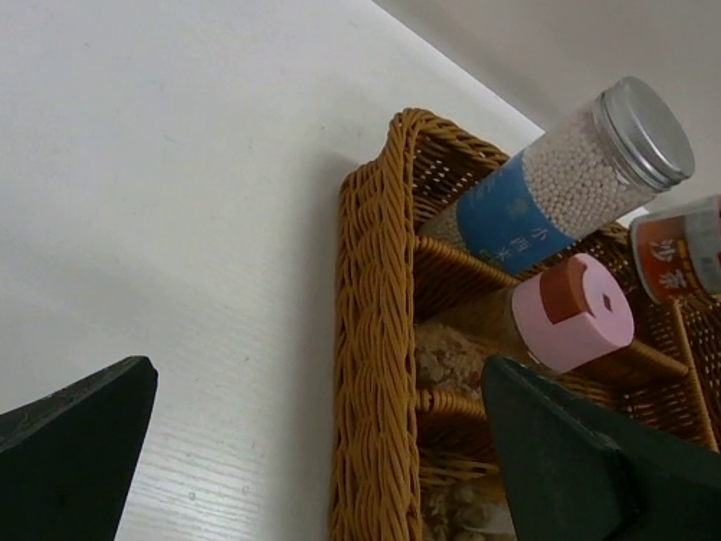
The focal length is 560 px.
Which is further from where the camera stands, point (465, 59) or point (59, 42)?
point (465, 59)

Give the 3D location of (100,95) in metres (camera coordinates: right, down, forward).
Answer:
(-0.136, -0.091, 0.292)

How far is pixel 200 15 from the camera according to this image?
1.206ft

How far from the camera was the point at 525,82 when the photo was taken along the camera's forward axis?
23.12 inches

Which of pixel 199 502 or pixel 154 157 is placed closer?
pixel 199 502

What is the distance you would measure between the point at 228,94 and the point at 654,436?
318mm

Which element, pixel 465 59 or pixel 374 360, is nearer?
pixel 374 360

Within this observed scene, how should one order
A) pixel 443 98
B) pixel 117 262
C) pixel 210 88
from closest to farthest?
pixel 117 262, pixel 210 88, pixel 443 98

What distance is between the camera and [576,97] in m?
0.595

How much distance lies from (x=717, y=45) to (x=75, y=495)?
62.4 cm

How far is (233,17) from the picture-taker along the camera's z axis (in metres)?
0.386

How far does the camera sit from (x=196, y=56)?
13.69 inches

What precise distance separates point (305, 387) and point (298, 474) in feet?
0.143

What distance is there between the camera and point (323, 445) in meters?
0.273

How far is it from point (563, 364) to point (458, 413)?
2.12 inches

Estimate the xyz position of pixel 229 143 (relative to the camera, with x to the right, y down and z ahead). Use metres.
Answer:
(-0.077, -0.074, 0.330)

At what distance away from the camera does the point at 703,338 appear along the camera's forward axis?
20.43 inches

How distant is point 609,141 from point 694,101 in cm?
39.6

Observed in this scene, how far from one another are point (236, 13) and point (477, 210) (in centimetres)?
21.6

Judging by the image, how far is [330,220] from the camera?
34.9 cm

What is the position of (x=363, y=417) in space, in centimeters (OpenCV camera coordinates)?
(0.1, 6.9, 25.7)

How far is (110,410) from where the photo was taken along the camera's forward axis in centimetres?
12.1

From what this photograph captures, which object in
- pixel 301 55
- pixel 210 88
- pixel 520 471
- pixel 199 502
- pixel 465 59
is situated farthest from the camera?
pixel 465 59
